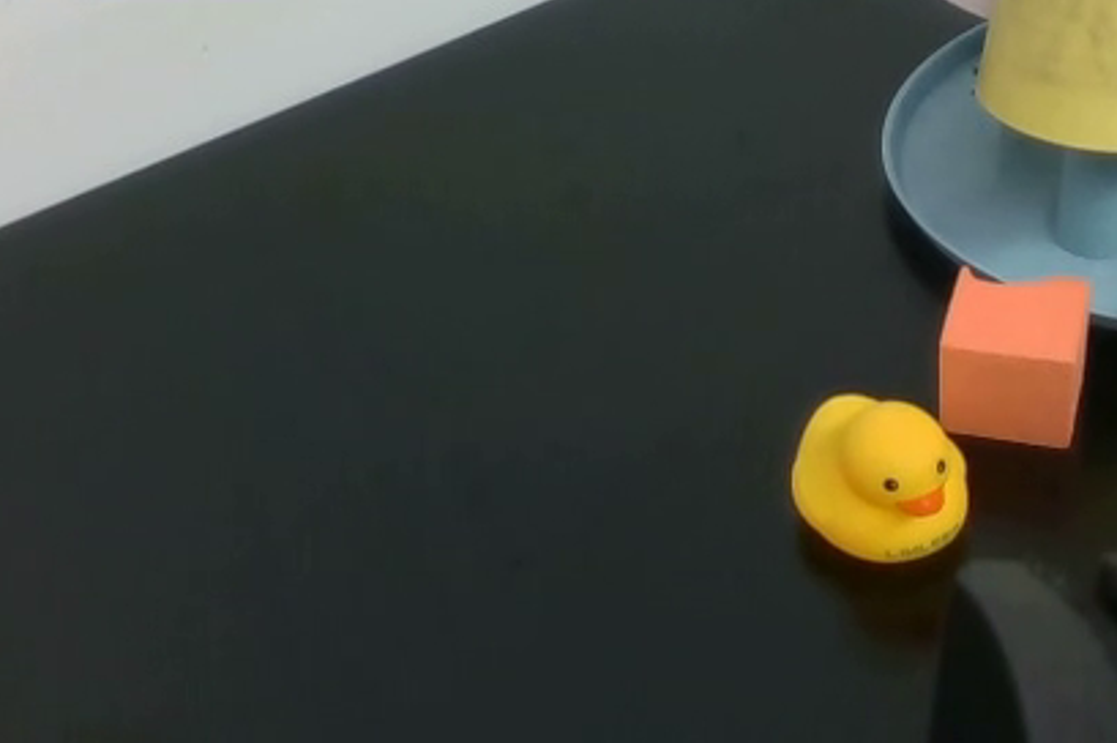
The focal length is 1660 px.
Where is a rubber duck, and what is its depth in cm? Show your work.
Location: (880, 487)
Edge pixels: (793, 465), (965, 495)
Size in the image = sqrt((965 - 793)**2 + (495 - 465)**2) = 175 px
True size ~ 4.6 cm
Distance from the camera = focal length * true size / size in the image = 1660 * 4.6 / 175 = 43.6 cm
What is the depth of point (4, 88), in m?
0.621
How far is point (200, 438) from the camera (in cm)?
53.2
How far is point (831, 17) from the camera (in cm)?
68.4
